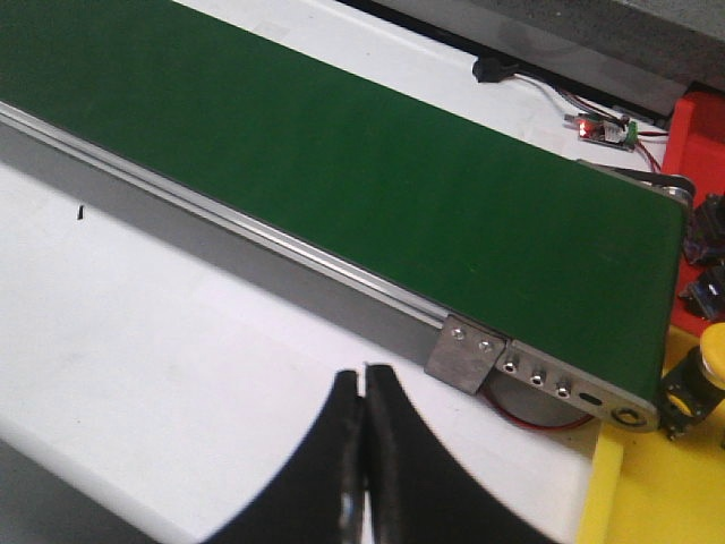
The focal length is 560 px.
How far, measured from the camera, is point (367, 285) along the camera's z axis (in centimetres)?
30.8

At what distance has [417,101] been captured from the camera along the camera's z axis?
15.32 inches

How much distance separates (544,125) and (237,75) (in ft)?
0.90

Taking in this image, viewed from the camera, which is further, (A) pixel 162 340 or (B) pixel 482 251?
(A) pixel 162 340

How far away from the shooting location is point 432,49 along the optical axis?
54.9 cm

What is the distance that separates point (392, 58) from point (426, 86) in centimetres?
4.9

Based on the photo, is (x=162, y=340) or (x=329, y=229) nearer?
(x=329, y=229)

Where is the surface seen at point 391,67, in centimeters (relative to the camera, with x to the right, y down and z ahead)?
(3.0, -18.0, 52.6)

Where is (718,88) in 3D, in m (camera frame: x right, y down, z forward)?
(0.295, -0.139, 0.461)

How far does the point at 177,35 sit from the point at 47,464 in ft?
0.95

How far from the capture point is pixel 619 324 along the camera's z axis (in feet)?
0.98

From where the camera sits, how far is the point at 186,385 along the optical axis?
1.073 feet

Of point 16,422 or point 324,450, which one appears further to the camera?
point 16,422

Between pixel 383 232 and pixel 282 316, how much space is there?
92 mm

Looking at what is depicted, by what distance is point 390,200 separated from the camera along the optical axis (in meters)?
0.34

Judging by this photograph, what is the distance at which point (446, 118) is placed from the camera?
1.254 feet

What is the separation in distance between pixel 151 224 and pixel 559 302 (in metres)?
0.27

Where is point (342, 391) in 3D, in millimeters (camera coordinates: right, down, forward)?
(-3, 24, 100)

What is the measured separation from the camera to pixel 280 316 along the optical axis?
1.182ft

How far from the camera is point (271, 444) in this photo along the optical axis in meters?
0.31

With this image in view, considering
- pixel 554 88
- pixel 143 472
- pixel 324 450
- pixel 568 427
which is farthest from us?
pixel 554 88

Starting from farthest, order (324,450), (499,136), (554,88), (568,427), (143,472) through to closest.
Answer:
(554,88), (499,136), (568,427), (143,472), (324,450)

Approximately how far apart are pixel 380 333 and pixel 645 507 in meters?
0.18
